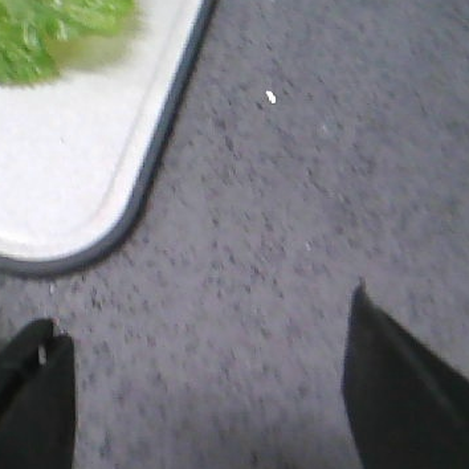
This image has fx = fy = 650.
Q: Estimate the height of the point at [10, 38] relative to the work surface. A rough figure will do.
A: Roughly 2 centimetres.
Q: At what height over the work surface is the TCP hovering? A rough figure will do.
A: Roughly 14 centimetres.
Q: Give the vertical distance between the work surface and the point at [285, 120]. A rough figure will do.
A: Roughly 0 centimetres.
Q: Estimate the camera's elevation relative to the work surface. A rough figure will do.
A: Roughly 26 centimetres.
